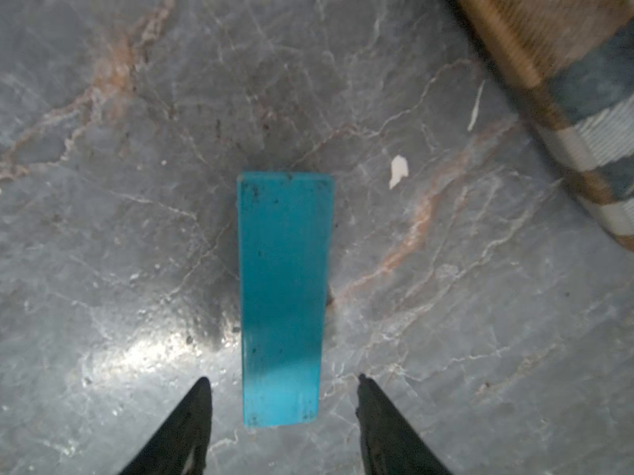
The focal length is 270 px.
[INFO] the surface at (46, 341) z-depth: 8.6 centimetres
[INFO] farther item, the surface at (49, 176) vs the surface at (566, 296): The surface at (566, 296)
[INFO] the surface at (197, 227) distance from lens: 8.8 centimetres
[INFO] estimated depth of the surface at (37, 270): 7.9 centimetres
[INFO] Distance (the surface at (197, 227), the surface at (37, 270)): 5.4 centimetres
